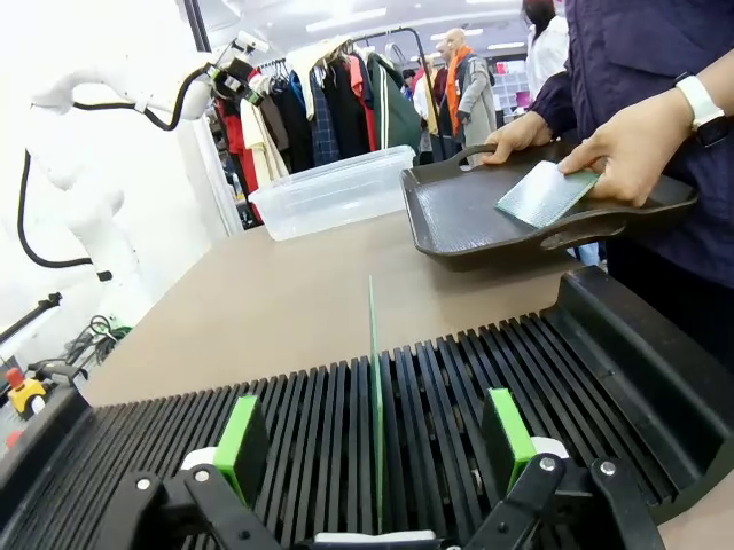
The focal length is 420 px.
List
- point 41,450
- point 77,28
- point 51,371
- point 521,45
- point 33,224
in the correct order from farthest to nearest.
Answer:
point 521,45
point 33,224
point 77,28
point 51,371
point 41,450

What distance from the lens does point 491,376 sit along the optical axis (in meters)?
0.239

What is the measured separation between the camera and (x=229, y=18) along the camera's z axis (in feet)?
11.491

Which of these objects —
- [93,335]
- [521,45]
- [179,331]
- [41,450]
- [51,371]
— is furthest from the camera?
[521,45]

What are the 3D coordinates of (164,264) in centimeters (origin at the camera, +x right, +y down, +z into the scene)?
(-105.6, -10.7, 197.7)

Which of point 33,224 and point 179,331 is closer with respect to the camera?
point 179,331

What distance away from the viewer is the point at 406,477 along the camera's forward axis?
192mm

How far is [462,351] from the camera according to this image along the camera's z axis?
0.277 metres

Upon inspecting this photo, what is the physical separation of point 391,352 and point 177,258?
193.4 centimetres

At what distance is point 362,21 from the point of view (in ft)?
16.149

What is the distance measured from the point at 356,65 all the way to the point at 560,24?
122.2 cm

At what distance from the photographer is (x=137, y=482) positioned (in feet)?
0.290

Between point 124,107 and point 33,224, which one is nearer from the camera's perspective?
point 124,107

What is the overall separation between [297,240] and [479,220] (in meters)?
0.407

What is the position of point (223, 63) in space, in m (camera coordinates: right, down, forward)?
(-0.324, -0.496, 0.796)

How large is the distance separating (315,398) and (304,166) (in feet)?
6.055

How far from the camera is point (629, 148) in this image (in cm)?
30.4

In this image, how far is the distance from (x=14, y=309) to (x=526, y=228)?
2478 millimetres

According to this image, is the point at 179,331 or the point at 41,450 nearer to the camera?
the point at 41,450

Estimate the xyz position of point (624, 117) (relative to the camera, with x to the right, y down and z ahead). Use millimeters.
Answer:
(234, -153, 304)

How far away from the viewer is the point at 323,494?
184 millimetres

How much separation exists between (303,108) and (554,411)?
1.949 m

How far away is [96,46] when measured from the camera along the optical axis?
73.0cm
